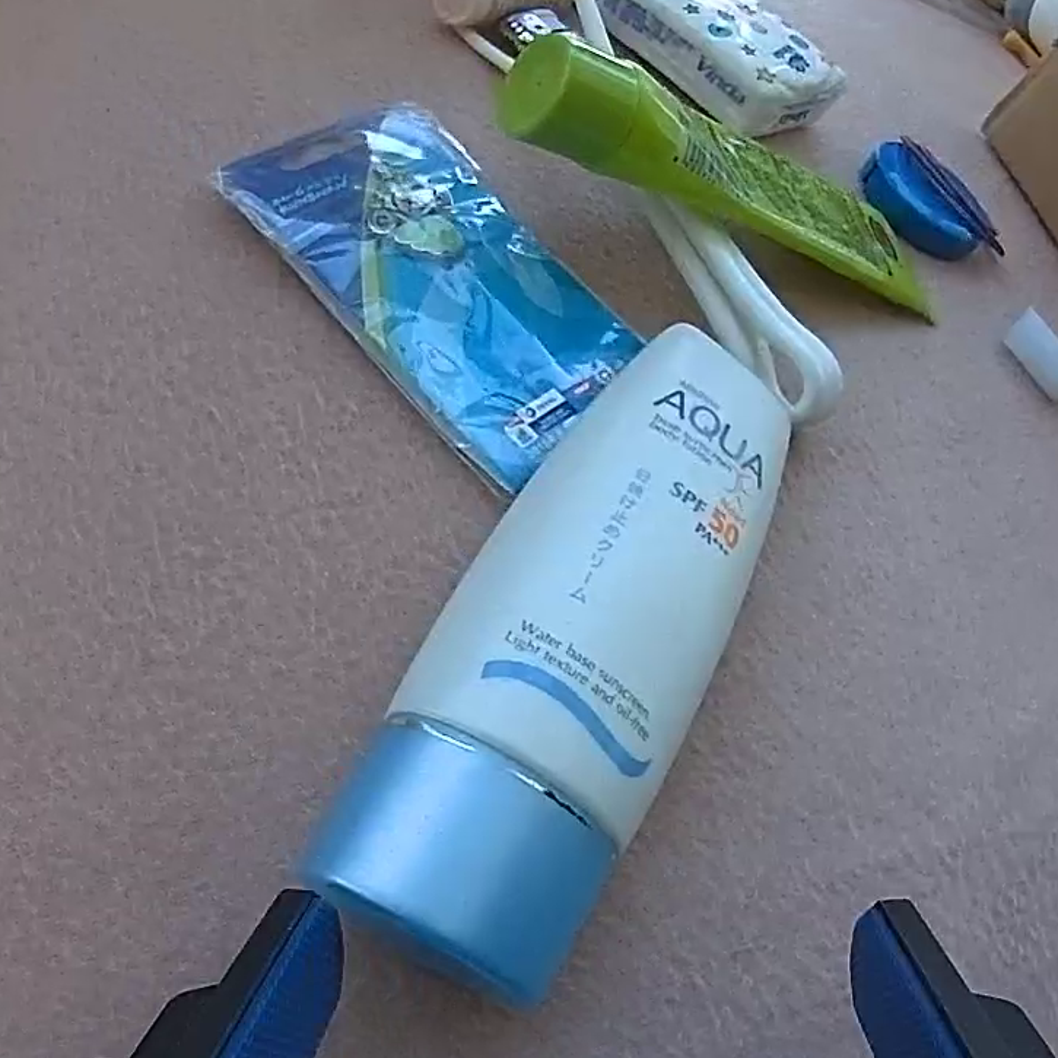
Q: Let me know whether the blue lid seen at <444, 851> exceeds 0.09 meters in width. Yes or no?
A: No
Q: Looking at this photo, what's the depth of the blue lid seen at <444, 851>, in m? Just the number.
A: 0.127
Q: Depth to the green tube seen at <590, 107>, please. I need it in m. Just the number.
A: 0.165
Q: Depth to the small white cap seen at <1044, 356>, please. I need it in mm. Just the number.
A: 265
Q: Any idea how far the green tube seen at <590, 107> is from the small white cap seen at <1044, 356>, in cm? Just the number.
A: 18.3
